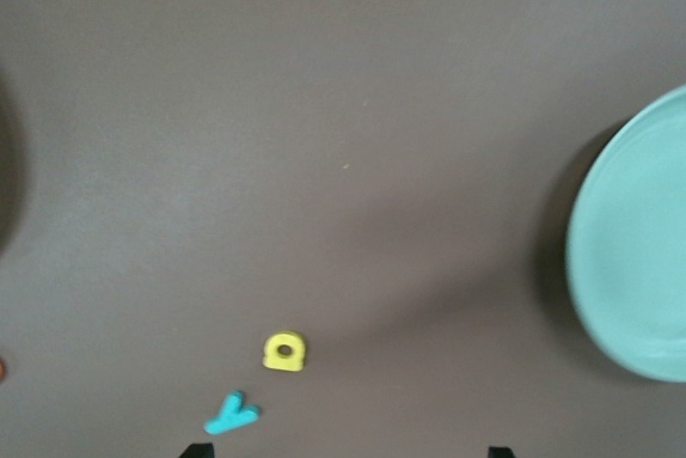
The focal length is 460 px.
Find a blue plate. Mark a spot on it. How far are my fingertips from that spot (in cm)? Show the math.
Where the fingertips would meet: at (354, 457), depth ≈ 16.4 cm
Blue plate: at (665, 242), depth ≈ 32.0 cm
Forward = object depth - fingertip depth = 32.0 - 16.4 = 15.6 cm
Right of the fingertips ≈ 20.6 cm
Down from the fingertips ≈ -9.2 cm
Distance = √(forward² + right² + down²) = √(15.6² + 20.6² + (-9.2)²) = 27.4 cm
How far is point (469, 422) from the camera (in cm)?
33.7
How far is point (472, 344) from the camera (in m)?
0.325
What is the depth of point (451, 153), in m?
0.297
